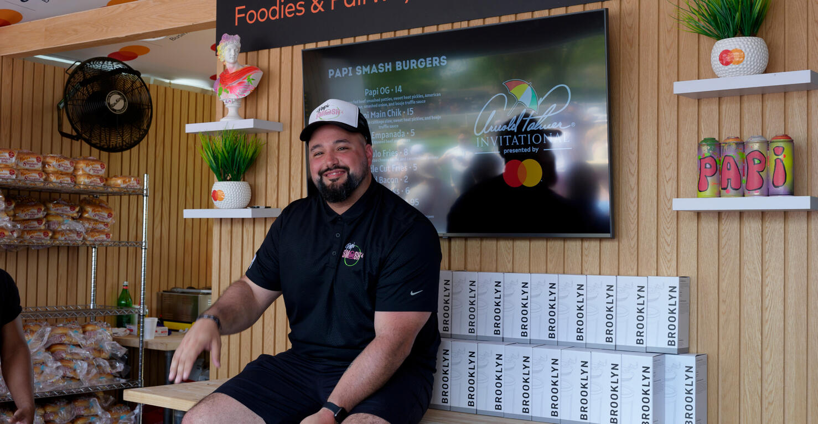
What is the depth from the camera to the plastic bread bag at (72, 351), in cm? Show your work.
Edge pixels: (49, 352), (89, 351)
Real size across the line of sight: about 22.9 cm
Size in pixels = sqrt((89 - 49)^2 + (352 - 351)^2) = 40 px
Focal length: about 740 px
Distance from the camera = focal length * real size / size in pixels = 740 * 22.9 / 40 = 423.6 cm
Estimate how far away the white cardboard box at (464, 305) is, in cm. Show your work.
Edge pixels: (465, 271), (464, 338)
Real size across the line of sight: about 25.7 cm
Size in pixels = sqrt((465 - 464)^2 + (338 - 271)^2) = 67 px
Distance from the camera = focal length * real size / size in pixels = 740 * 25.7 / 67 = 283.9 cm
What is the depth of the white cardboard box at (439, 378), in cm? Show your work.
Edge pixels: (443, 337), (440, 409)
Real size across the line of sight: about 26.8 cm
Size in pixels = sqrt((443 - 440)^2 + (409 - 337)^2) = 72 px
Distance from the camera = focal length * real size / size in pixels = 740 * 26.8 / 72 = 275.4 cm
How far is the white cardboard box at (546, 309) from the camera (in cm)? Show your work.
Edge pixels: (545, 274), (543, 343)
Real size across the line of sight: about 25.4 cm
Size in pixels = sqrt((545 - 543)^2 + (343 - 274)^2) = 69 px
Distance from the camera = focal length * real size / size in pixels = 740 * 25.4 / 69 = 272.4 cm
